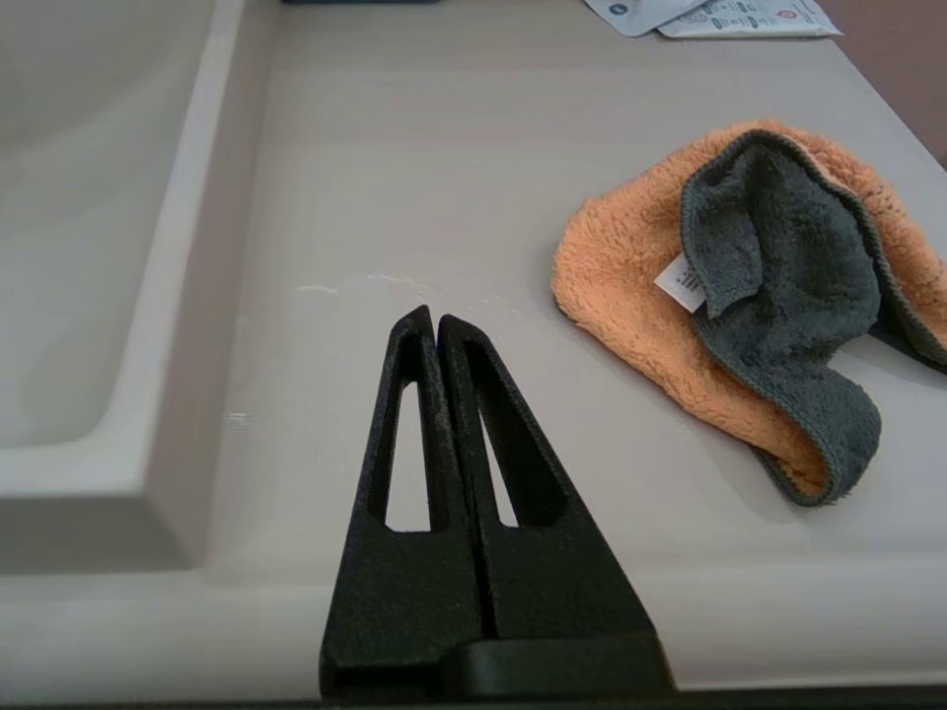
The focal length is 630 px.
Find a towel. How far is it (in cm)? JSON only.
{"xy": [815, 262], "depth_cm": 24.3}
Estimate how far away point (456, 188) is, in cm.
30.9
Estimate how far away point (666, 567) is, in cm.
21.2
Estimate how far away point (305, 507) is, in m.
0.226
